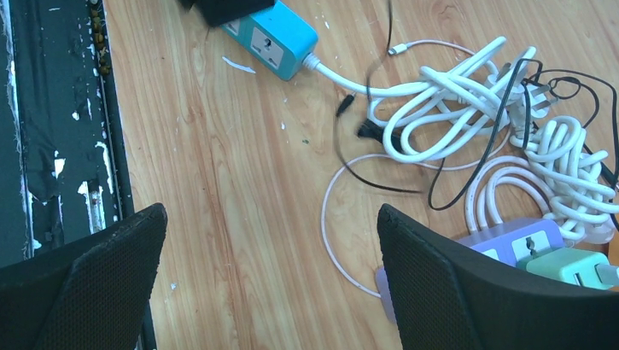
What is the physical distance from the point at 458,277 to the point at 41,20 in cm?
37.7

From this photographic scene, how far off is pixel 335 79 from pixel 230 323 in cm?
22.1

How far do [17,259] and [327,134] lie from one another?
26.5 cm

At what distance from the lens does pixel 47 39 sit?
0.30 m

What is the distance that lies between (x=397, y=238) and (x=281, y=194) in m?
0.20

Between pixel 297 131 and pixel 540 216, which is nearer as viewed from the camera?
pixel 297 131

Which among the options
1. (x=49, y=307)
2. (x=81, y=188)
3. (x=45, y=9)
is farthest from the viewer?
(x=45, y=9)

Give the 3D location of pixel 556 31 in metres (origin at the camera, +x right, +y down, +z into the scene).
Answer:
(0.303, -0.177, 0.464)

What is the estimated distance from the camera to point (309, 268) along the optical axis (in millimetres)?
309

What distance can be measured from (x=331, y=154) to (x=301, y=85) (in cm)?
7.3

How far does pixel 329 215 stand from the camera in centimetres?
32.6

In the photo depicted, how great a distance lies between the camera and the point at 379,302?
31.8cm

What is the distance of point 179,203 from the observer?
0.964ft

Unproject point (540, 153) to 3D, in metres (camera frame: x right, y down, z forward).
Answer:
(0.227, -0.022, 0.374)

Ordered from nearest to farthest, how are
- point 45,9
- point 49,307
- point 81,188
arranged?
point 49,307
point 81,188
point 45,9

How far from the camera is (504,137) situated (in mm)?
398

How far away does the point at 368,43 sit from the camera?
15.15 inches

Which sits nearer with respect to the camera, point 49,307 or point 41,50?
point 49,307

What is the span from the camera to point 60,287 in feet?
0.25

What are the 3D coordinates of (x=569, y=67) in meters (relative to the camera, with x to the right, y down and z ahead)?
(0.309, -0.128, 0.452)

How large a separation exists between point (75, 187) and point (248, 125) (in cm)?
14.8

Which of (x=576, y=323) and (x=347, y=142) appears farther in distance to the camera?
(x=347, y=142)

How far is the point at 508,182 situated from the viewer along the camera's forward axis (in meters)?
0.38
